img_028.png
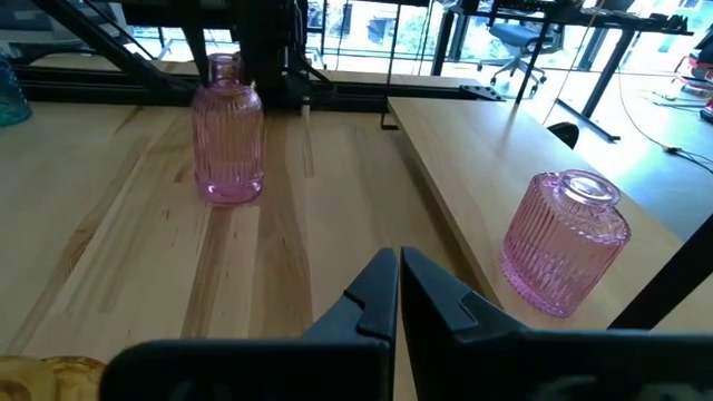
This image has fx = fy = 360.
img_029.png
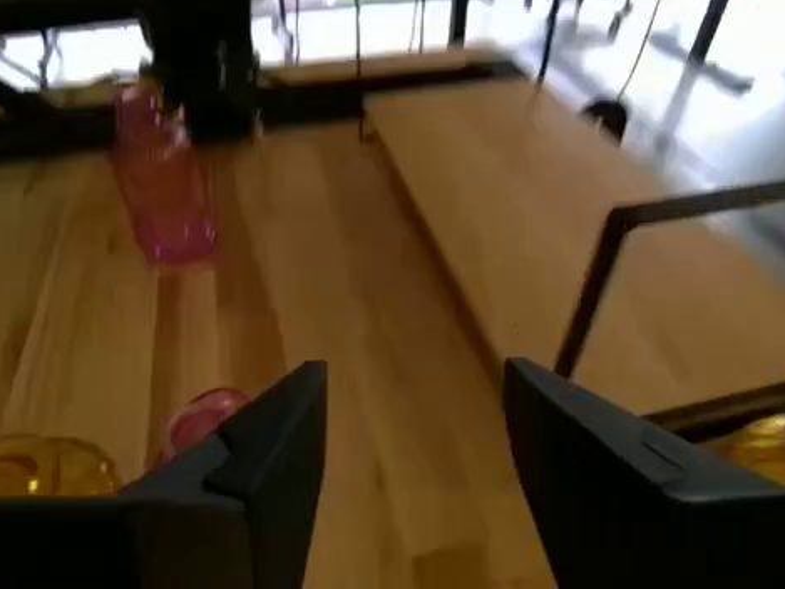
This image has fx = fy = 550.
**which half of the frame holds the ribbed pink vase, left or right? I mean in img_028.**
right

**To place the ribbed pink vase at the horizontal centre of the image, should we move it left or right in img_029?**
right

